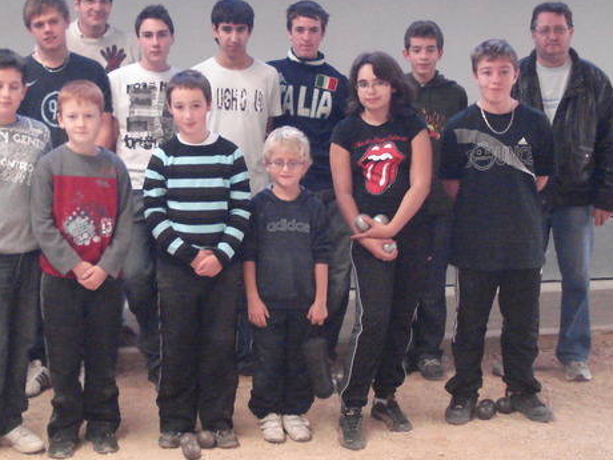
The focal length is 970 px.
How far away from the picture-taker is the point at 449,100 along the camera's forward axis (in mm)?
4583

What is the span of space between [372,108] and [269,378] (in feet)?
3.78

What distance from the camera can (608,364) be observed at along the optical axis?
493cm

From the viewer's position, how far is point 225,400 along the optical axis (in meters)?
3.78

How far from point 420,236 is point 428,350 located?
937mm

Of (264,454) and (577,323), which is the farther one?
(577,323)

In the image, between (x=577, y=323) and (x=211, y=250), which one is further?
(x=577, y=323)

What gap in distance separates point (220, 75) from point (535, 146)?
4.47ft

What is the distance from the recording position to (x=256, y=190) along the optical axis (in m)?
4.27

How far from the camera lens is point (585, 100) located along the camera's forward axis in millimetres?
4589

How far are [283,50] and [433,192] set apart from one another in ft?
16.3

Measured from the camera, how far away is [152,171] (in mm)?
3687

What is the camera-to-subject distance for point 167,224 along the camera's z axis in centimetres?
362

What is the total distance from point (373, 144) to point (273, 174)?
1.41ft

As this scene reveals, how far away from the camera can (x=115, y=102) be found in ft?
13.8

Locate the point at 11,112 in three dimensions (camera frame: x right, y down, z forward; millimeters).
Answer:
(-1129, -448, 3635)

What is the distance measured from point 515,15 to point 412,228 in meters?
6.09

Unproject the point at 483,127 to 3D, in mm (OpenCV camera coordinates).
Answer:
(731, -428, 4094)

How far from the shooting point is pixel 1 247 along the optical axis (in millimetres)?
3575

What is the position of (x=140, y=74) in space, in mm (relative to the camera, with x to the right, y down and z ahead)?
(-728, -684, 4203)
